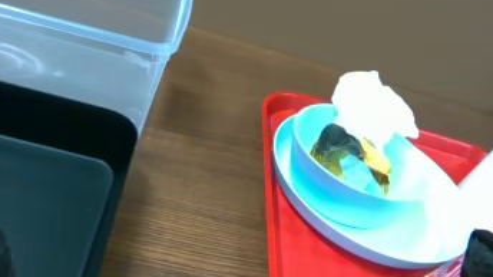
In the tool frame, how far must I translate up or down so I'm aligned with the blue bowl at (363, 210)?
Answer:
15.9 centimetres down
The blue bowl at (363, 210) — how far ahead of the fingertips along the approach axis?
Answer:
19.9 centimetres
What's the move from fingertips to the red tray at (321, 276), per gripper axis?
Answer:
5.6 centimetres to the right, 18.5 centimetres down, 16.1 centimetres forward
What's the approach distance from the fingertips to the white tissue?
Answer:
27.1 centimetres
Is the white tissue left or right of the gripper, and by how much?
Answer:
11.0 centimetres to the right
